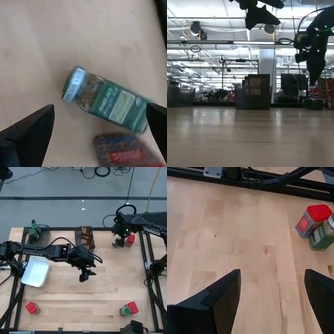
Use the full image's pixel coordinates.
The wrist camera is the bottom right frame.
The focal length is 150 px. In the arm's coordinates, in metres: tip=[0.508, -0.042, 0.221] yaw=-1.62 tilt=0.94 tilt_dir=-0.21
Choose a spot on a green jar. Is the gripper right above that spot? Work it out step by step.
Green jar: at (328, 231)
Going straight down, the gripper lands at: (240, 321)
Offset right in the image ≈ 0.181 m
Offset up in the image ≈ 0.184 m
Image right, in the arm's axes = (cos(yaw), sin(yaw)) = (cos(-1.62), sin(-1.62)) = (-0.049, -0.999)
Image up, in the arm's axes = (-sin(yaw), cos(yaw)) = (0.999, -0.049)
Move = offset right × image right + offset up × image up = 0.181 × (-0.049, -0.999) + 0.184 × (0.999, -0.049) = (0.175, -0.190) m
Goal = tip + move = (0.508, -0.042) + (0.175, -0.190) = (0.683, -0.232) m
Distance to move = √(0.175² + (-0.190)²) = 0.258 m
Lined up (within 0.02 m)? 0.258 ≥ 0.02, so no
